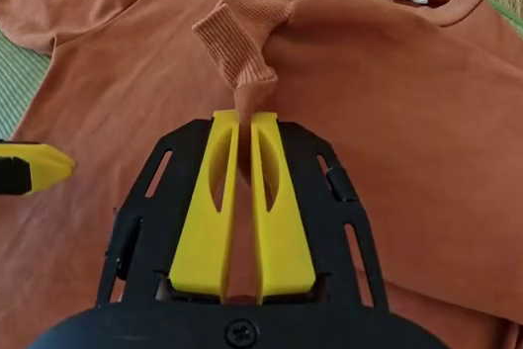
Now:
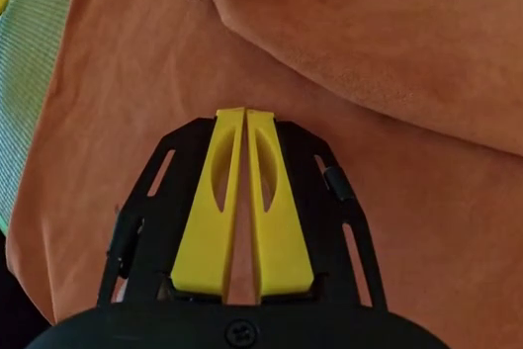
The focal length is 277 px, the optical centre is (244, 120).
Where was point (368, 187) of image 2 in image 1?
hidden
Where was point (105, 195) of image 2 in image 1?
[33, 268]
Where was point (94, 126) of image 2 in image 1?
[36, 202]
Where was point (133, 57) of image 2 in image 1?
[85, 154]
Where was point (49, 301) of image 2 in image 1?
out of view
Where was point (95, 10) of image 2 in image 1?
[62, 96]
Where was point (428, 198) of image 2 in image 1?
hidden
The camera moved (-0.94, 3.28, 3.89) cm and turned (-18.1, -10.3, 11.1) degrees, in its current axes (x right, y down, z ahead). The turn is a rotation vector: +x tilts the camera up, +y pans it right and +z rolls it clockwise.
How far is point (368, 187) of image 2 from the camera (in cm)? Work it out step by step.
Match in image 1: hidden, so can't triangulate
Estimated depth: about 16.2 cm
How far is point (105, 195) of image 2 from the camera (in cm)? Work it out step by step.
Match in image 1: (33, 268)
Lens distortion: too large to triangulate
Estimated depth: about 24.0 cm
